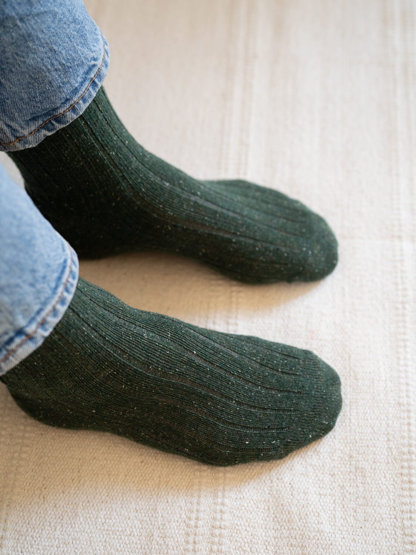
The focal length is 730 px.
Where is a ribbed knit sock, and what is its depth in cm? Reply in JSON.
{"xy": [167, 207], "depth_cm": 54.5}
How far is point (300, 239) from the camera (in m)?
0.573
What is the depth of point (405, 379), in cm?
53.9
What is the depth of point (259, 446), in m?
0.503
